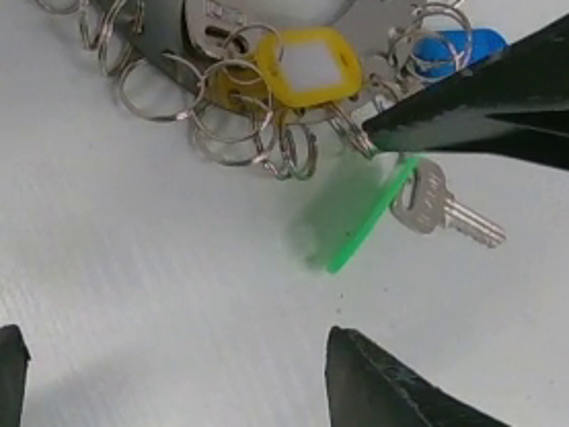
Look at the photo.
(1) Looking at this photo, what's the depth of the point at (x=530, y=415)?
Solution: 0.292 meters
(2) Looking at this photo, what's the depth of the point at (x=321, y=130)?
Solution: 0.252 meters
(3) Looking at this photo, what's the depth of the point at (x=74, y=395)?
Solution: 0.191 meters
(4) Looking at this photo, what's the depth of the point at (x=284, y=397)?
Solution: 0.229 meters
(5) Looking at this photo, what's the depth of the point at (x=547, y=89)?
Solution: 0.153 meters
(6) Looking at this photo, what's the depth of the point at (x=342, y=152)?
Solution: 0.256 meters
